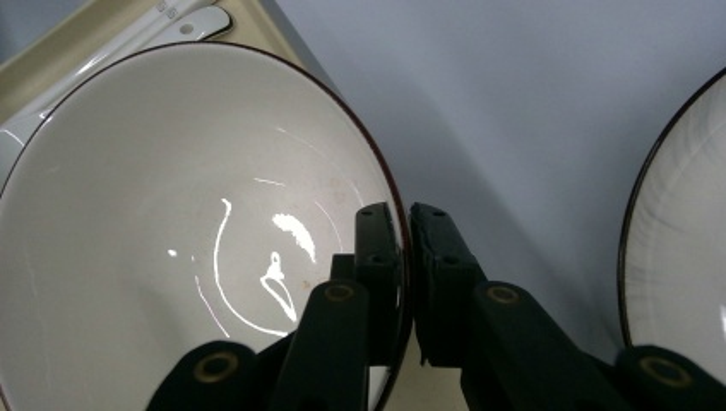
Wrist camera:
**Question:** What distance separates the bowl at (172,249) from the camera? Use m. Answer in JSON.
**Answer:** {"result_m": 0.165}

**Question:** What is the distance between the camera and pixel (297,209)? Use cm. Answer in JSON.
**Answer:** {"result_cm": 15.3}

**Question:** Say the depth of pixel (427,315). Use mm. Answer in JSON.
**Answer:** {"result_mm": 76}

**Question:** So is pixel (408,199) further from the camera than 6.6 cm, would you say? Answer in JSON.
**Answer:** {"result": true}

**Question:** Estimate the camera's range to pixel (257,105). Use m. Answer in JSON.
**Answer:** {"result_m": 0.123}

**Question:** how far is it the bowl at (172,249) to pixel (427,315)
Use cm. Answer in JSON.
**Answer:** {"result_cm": 13.3}

